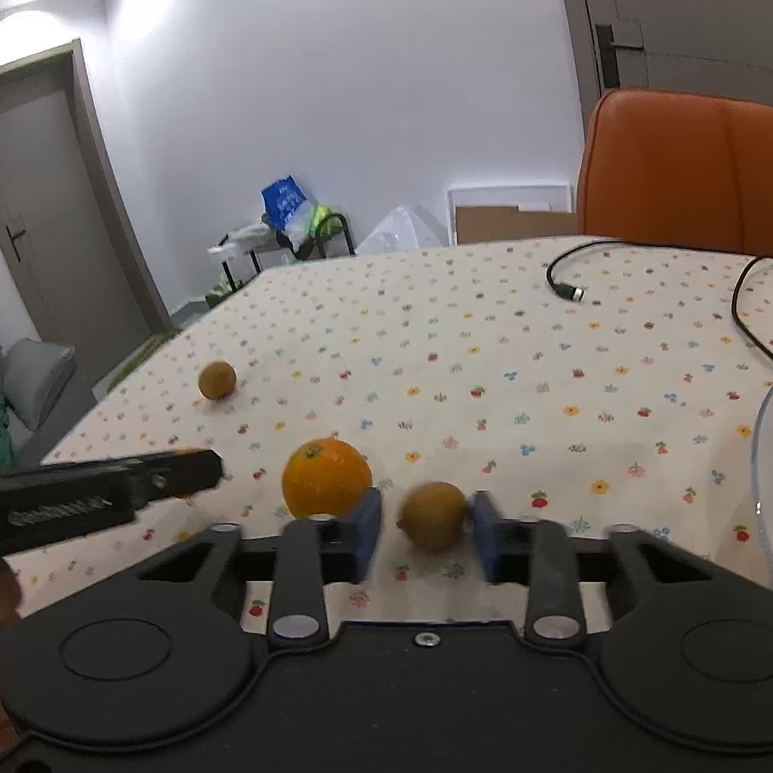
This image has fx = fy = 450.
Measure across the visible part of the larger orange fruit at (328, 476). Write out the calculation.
Actual span ≈ 3.8 cm
Endpoints: (281, 478), (371, 476)
Span in the image = sqrt((371 - 281)^2 + (478 - 476)^2) = 90 px
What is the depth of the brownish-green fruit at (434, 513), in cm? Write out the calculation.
Actual span ≈ 2.7 cm
Endpoints: (425, 549), (442, 482)
Span in the image = sqrt((442 - 425)^2 + (549 - 482)^2) = 69 px
Depth = focal length * actual span / span in the image = 450 * 2.7 / 69 = 17.6 cm
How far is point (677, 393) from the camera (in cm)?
20.7
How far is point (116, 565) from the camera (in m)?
0.18
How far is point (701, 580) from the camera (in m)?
0.07
